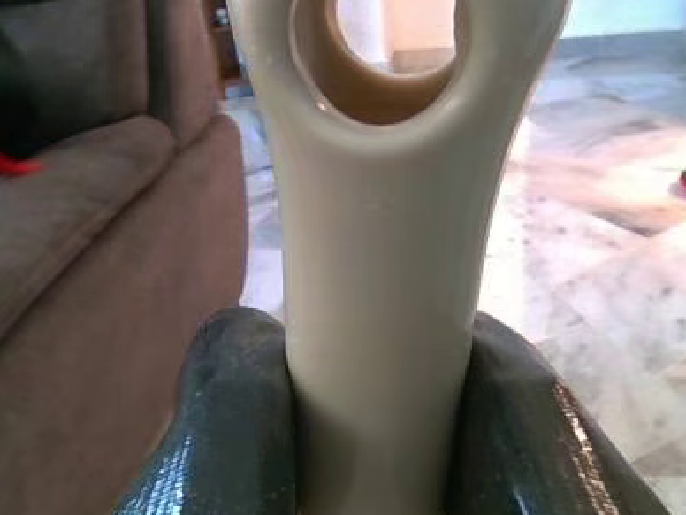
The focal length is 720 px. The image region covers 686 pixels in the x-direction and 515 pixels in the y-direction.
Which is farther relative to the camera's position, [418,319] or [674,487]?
[674,487]

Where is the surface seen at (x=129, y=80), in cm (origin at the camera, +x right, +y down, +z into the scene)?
(-31.0, -25.5, 105.2)

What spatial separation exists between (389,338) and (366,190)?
16 mm

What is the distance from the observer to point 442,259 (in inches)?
2.78

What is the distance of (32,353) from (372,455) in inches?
32.25

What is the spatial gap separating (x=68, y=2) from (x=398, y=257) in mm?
1064

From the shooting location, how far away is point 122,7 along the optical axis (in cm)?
102.3

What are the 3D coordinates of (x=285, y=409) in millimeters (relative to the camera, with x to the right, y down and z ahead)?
(-6, 16, 76)

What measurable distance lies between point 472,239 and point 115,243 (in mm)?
916

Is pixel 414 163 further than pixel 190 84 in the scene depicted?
No

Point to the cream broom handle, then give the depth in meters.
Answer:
(386,238), 0.067 meters

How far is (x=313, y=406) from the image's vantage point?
80mm

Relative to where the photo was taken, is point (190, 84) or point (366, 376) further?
point (190, 84)

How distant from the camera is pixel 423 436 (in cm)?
7.9

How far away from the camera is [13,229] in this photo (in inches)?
32.60

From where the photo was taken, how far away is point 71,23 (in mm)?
1002

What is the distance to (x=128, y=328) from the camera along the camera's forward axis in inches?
37.87

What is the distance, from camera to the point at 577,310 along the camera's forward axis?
139.4 centimetres
